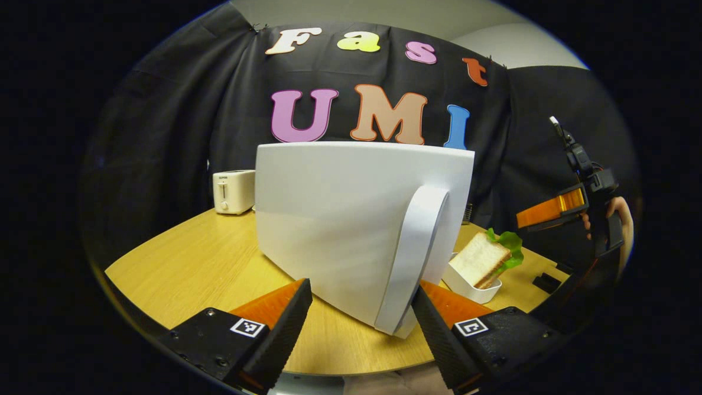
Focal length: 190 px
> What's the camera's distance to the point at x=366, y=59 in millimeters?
681
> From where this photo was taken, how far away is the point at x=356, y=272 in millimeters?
167
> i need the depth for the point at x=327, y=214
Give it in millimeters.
184
